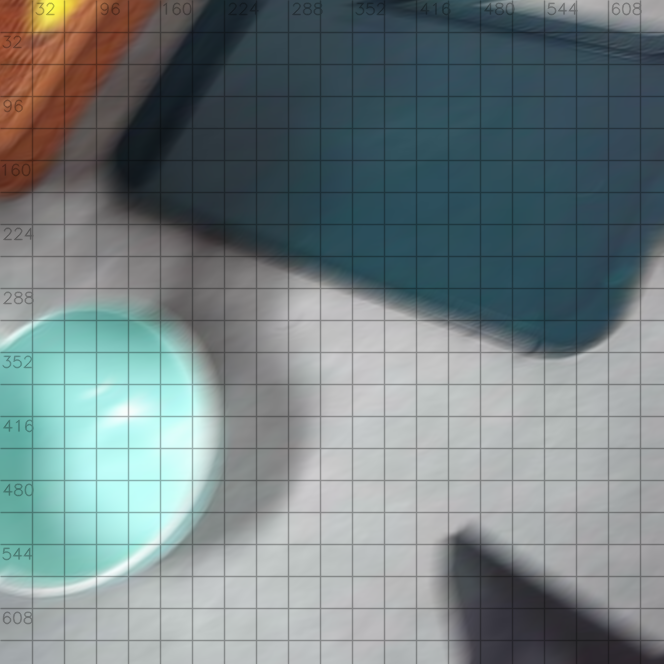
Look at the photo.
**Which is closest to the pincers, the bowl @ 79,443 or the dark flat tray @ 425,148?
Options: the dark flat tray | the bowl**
the bowl

